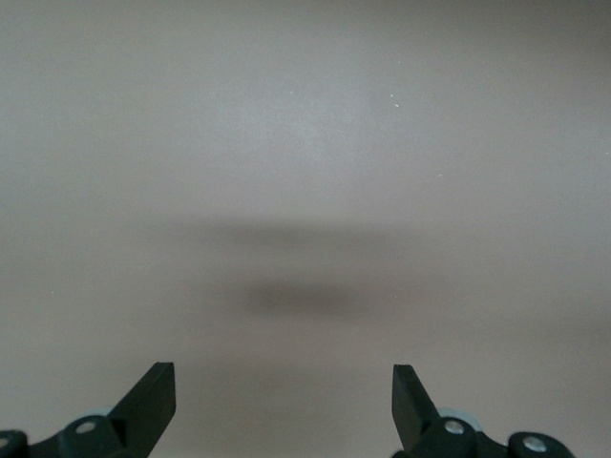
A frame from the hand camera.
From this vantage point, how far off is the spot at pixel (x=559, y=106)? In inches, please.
About 17.2 inches from the camera.
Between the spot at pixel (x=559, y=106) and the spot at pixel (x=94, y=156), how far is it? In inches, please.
The distance is about 21.9 inches.
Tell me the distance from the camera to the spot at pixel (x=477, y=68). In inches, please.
I'd say 16.9 inches.
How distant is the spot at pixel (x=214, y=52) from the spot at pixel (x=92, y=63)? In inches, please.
approx 5.6 inches
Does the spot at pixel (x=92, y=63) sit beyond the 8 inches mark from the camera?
yes
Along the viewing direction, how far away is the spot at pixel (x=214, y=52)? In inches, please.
16.6 inches or so.
